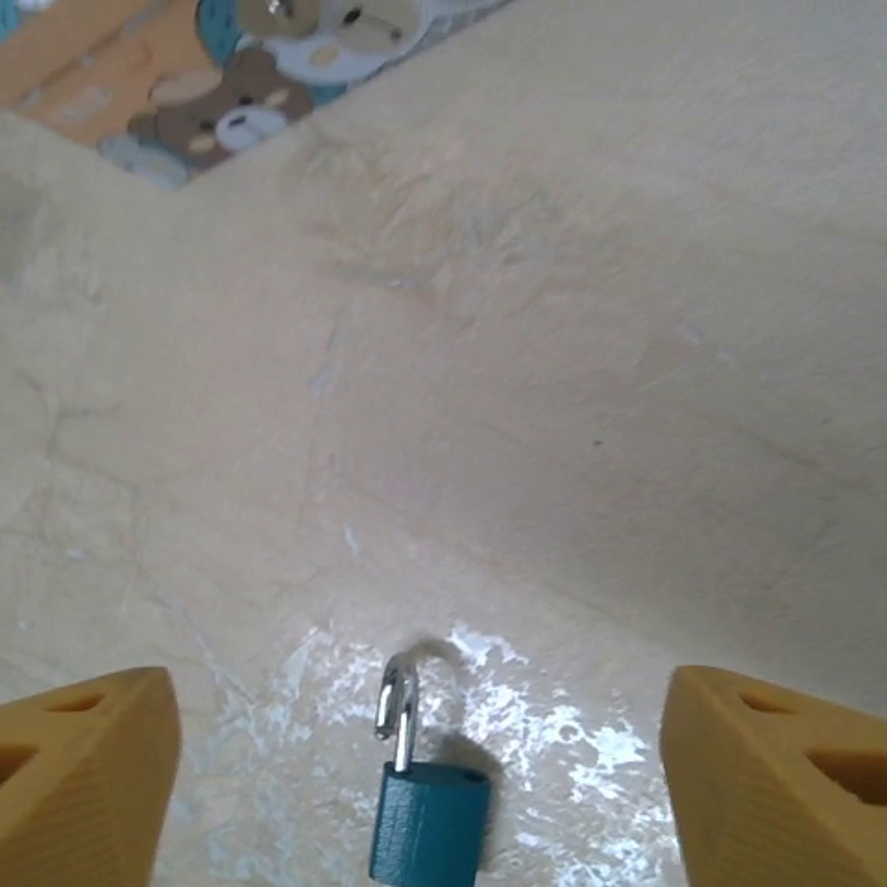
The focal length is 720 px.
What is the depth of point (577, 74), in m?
0.173
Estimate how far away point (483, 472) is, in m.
0.177
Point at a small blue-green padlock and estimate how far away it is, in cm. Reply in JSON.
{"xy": [433, 804], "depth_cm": 15.9}
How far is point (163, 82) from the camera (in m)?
0.184
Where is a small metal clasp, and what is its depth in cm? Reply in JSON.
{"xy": [396, 719], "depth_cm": 17.9}
